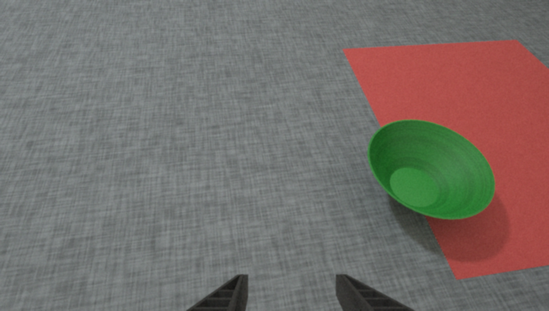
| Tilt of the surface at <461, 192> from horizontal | 50 degrees |
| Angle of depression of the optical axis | 51 degrees |
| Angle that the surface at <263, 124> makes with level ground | 0 degrees |
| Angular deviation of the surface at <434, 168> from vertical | 41 degrees |
